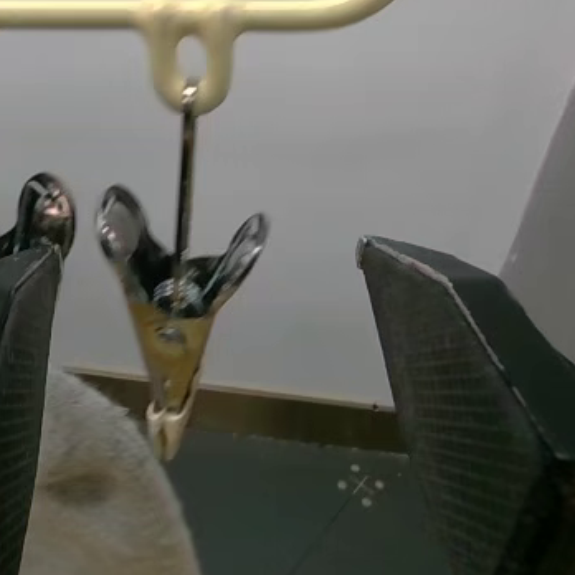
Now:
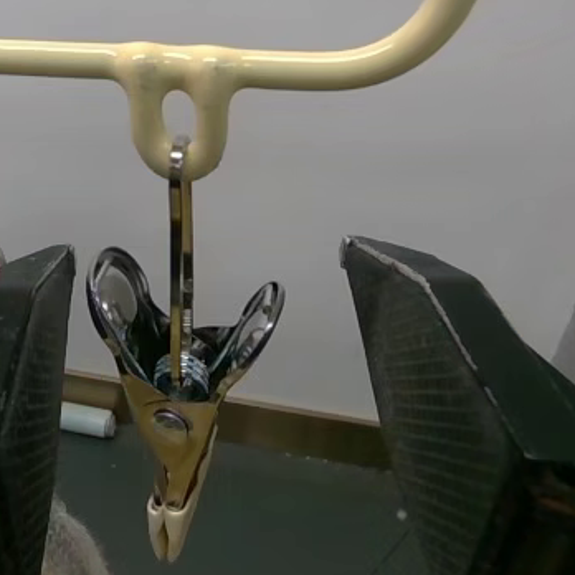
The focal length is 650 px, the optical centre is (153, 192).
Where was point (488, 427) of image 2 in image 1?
on the gripper
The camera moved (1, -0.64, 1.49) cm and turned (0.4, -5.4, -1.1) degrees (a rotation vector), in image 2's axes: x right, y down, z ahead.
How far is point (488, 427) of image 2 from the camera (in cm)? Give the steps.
Same point in image 1: it moves with the camera, so can't triangulate
Depth ~ 6.3 cm
